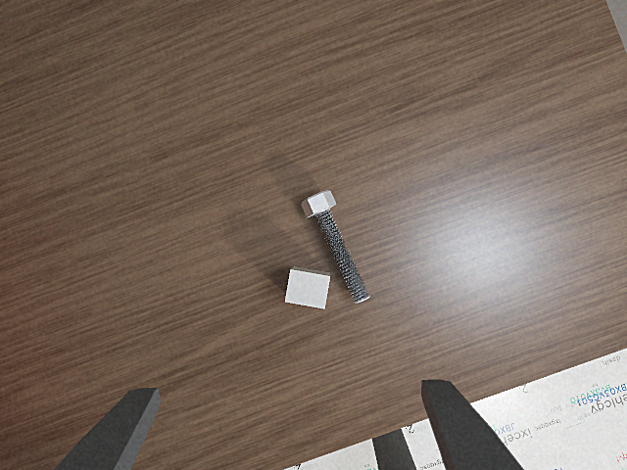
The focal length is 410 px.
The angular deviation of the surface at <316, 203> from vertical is 90 degrees.
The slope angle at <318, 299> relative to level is 0 degrees.
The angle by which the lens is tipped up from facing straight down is 2 degrees.
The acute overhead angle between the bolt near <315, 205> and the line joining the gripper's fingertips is 67 degrees.
